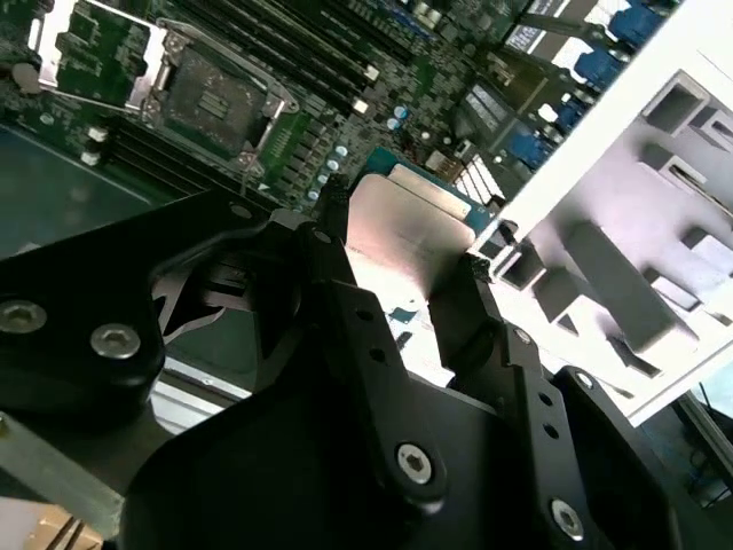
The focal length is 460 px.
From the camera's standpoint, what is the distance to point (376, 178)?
0.135 m

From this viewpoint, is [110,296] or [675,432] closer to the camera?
[110,296]

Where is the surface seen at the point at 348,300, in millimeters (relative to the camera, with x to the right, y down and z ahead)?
(-3, 5, 88)

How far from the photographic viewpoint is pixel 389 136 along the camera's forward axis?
1.064ft

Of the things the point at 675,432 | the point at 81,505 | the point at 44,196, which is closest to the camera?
the point at 81,505

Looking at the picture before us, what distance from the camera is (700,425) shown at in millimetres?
1144

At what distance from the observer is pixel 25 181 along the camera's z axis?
33.5 centimetres

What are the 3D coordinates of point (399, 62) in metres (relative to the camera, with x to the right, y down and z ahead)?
(0.023, -0.139, 0.298)

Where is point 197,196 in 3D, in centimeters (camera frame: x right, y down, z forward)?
(-3.8, -1.7, 10.3)

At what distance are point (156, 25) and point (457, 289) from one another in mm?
262

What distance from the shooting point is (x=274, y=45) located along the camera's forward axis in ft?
0.968

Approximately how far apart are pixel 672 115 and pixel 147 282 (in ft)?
1.123

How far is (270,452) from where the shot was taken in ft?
0.206

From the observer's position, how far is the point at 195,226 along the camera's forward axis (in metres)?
0.094

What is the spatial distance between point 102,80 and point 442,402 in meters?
0.335

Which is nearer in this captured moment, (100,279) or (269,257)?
(100,279)

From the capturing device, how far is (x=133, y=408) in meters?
0.063

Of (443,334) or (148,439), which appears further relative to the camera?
(443,334)

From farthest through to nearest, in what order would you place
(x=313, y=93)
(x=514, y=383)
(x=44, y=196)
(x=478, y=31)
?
(x=44, y=196) > (x=313, y=93) > (x=478, y=31) > (x=514, y=383)

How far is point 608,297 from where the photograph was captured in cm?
31.0

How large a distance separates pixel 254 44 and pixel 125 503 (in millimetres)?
302

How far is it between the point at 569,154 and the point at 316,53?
0.624 ft

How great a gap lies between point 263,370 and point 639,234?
0.378m
